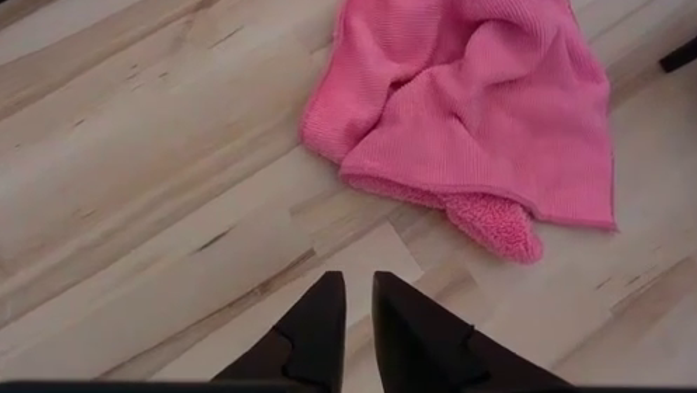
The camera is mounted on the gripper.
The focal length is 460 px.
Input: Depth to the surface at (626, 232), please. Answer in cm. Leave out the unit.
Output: 31.8
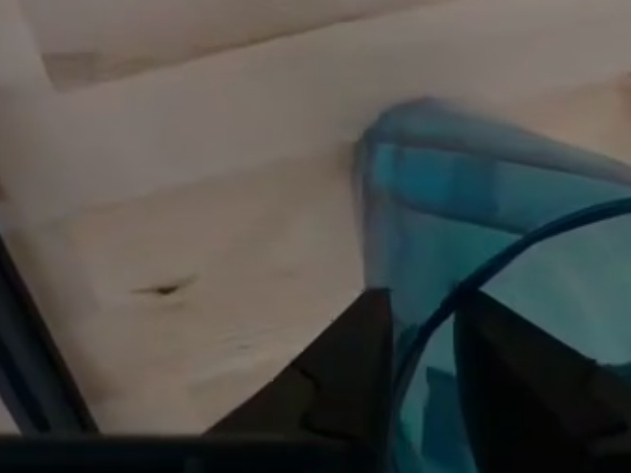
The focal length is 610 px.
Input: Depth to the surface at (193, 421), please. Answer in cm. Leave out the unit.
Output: 30.9
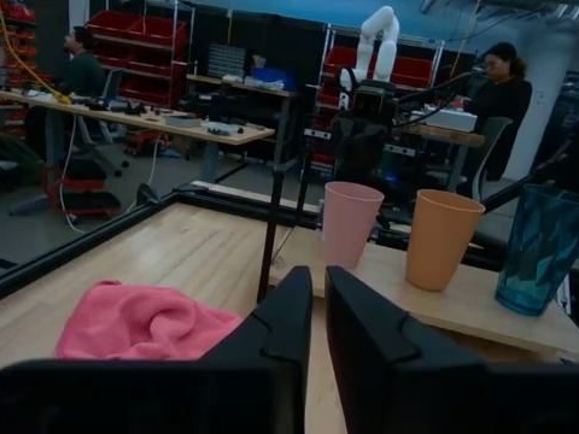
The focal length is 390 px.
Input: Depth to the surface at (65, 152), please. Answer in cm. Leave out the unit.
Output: 261.8
